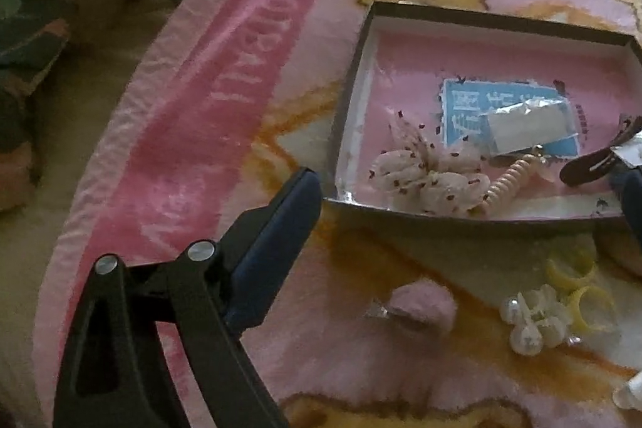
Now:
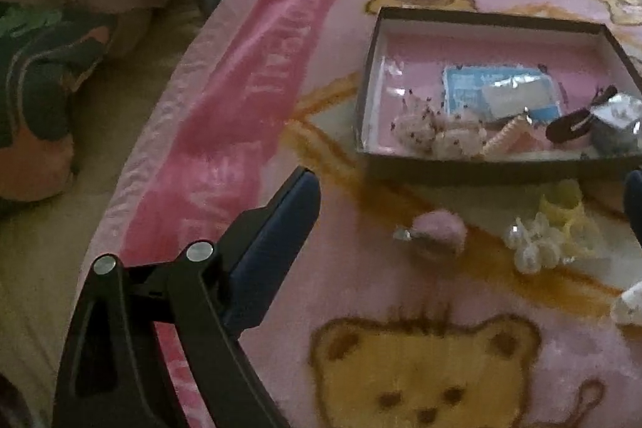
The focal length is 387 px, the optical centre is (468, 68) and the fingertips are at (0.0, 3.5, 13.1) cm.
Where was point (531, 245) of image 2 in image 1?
[532, 325]
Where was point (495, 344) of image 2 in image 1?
out of view
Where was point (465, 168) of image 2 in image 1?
[460, 225]
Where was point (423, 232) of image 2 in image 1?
[404, 310]
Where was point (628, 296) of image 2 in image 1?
[636, 384]
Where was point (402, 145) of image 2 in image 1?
[383, 194]
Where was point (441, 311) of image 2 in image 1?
[420, 395]
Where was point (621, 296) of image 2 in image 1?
[628, 382]
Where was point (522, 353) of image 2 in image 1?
out of view
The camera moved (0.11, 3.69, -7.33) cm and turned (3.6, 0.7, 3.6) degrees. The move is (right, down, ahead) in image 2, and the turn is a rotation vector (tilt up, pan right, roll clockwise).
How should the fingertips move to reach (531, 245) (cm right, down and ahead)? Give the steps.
In image 1: (532, 325)
Lens distortion: too large to triangulate
Depth by eye ≈ 25.6 cm
Right of the camera ≈ 4.5 cm
Down from the camera ≈ 12.8 cm
From the fingertips = (right, down, depth) - fingertips = (4.5, 12.8, 25.6) - (0.0, 3.5, 13.1) = (4.5, 9.3, 12.5) cm
Between the fingers? no
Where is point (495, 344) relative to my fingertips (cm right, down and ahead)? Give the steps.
In image 1: out of view, so can't triangulate
Depth by eye ≈ 21.1 cm
Right of the camera ≈ 1.8 cm
Down from the camera ≈ 18.5 cm
From the fingertips = (right, down, depth) - fingertips = (1.8, 18.5, 21.1) - (0.0, 3.5, 13.1) = (1.8, 15.0, 8.0) cm
Between the fingers? no
